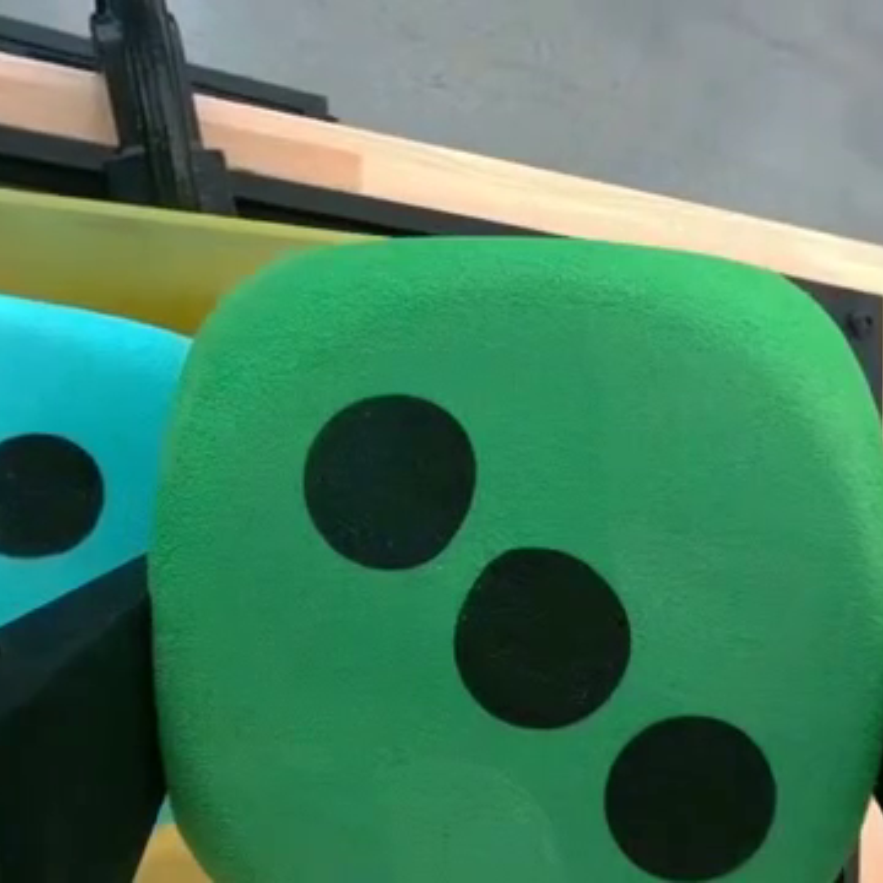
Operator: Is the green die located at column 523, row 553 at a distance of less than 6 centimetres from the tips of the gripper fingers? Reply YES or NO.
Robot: YES
